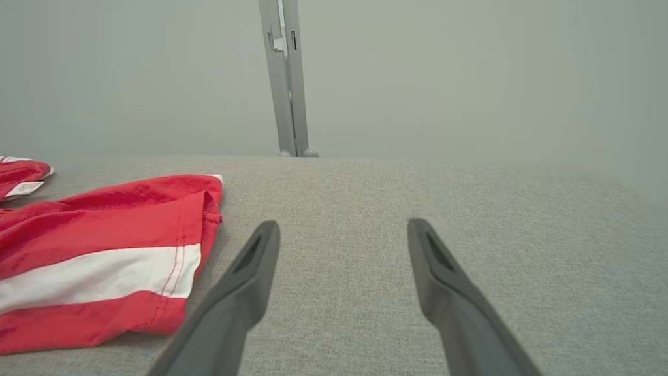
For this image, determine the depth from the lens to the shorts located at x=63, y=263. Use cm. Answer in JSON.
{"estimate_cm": 21.9}
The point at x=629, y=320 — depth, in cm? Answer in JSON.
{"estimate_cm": 21.0}
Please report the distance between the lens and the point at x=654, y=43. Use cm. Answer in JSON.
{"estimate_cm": 60.1}
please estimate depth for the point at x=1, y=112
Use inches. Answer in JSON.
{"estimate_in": 33.1}
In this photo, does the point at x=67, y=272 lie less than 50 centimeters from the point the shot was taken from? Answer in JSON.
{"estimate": true}
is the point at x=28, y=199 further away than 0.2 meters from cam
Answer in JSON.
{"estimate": true}
